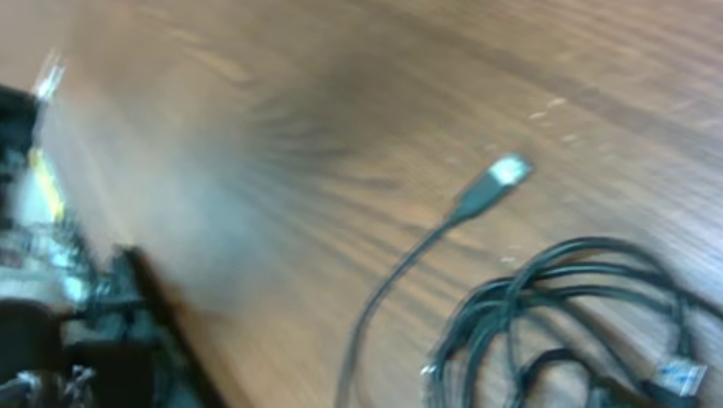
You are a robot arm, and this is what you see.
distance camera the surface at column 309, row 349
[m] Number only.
0.341

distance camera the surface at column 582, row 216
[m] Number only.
0.248

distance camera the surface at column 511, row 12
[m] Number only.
0.289

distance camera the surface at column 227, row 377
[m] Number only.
0.390

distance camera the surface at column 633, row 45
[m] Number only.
0.247

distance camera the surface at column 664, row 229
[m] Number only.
0.226

